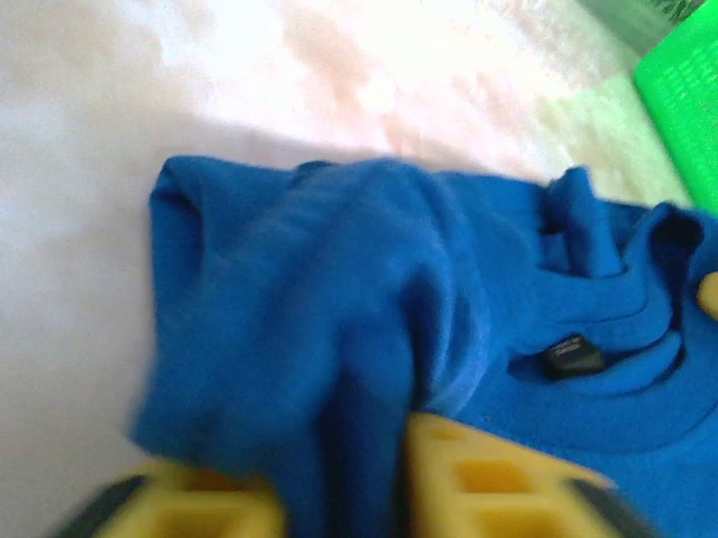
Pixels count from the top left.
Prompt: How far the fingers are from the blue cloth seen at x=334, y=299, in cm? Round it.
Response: 3

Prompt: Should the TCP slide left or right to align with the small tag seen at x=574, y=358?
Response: right

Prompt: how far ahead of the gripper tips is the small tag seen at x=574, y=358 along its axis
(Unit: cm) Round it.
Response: 6

